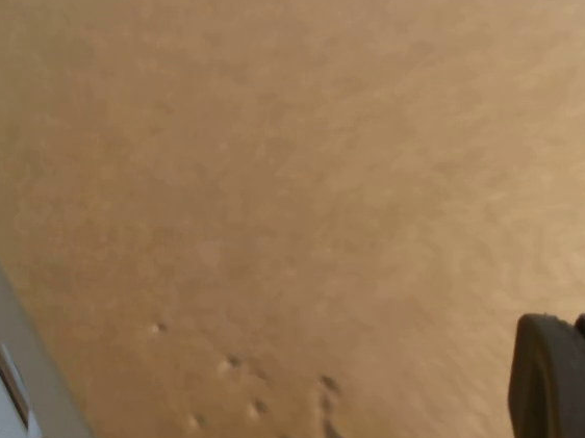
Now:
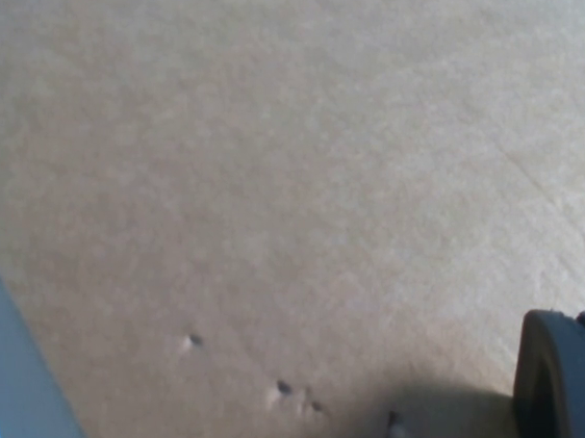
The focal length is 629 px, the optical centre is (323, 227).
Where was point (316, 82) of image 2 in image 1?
[266, 117]
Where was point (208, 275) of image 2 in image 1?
[172, 276]
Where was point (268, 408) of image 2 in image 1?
[219, 376]
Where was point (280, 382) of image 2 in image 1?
[229, 356]
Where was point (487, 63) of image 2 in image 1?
[421, 89]
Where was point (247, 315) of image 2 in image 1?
[203, 306]
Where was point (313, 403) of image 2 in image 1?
[258, 371]
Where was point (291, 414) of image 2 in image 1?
[239, 380]
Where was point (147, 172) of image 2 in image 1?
[123, 199]
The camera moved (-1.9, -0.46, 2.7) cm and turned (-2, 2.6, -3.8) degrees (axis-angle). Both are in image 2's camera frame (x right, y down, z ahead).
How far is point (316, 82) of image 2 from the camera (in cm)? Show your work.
In image 1: (266, 117)
Lens distortion: small
Corrected for the turn = (266, 117) rotated by (2, -2.6, 3.8) degrees = (245, 89)
Shift in x = 245 − 316 = -71 px
Pixels from centre = 245 − 323 = -78 px
Depth = (focal length × move right − pixels from centre × move ahead) ÷ shift = (629 × (-1.9) − (-78) × 2.7) ÷ (-71) = (-1195.1 − (-210.6)) ÷ (-71) = -984.5 ÷ (-71) = 13.9 cm
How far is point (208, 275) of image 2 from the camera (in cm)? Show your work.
In image 1: (172, 276)
Lens distortion: small
Corrected for the turn = (172, 276) rotated by (2, -2.6, 3.8) degrees = (140, 243)
Shift in x = 140 − 208 = -68 px
Pixels from centre = 140 − 323 = -183 px
Depth = (focal length × move right − pixels from centre × move ahead) ÷ shift = (629 × (-1.9) − (-183) × 2.7) ÷ (-68) = (-1195.1 − (-494.1)) ÷ (-68) = -701 ÷ (-68) = 10.3 cm
